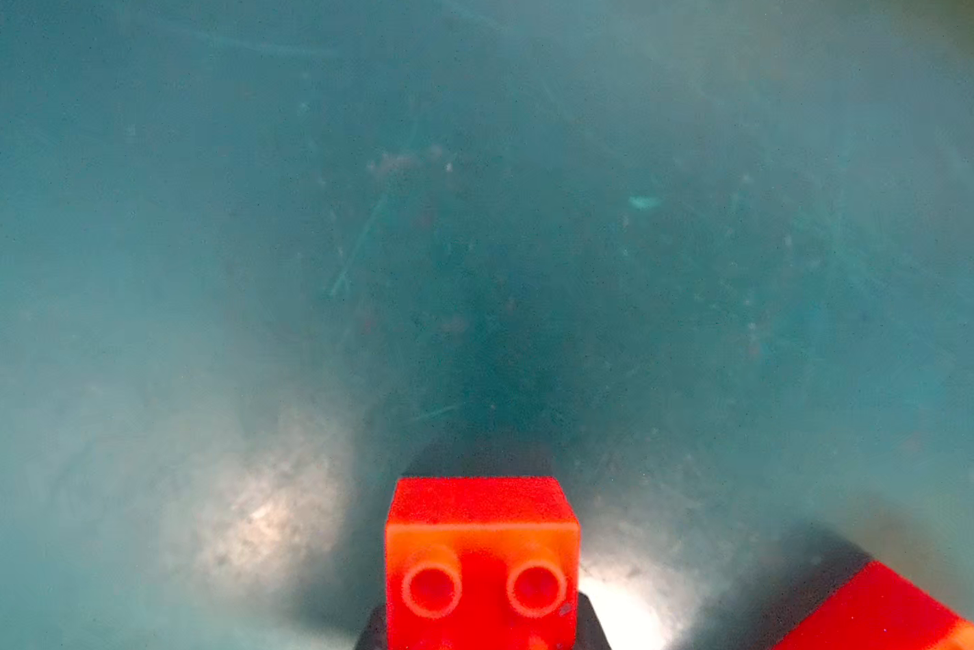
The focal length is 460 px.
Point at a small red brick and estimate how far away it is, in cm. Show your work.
Pixel: (482, 602)
Edge pixels: (387, 601), (578, 601)
Size in the image = 578 - 387 = 191 px
True size ≈ 3.2 cm
Distance from the camera = focal length · true size / size in the image = 460 · 3.2 / 191 = 7.7 cm
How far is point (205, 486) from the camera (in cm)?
9.6
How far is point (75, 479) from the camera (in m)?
0.095
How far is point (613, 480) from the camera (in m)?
0.096
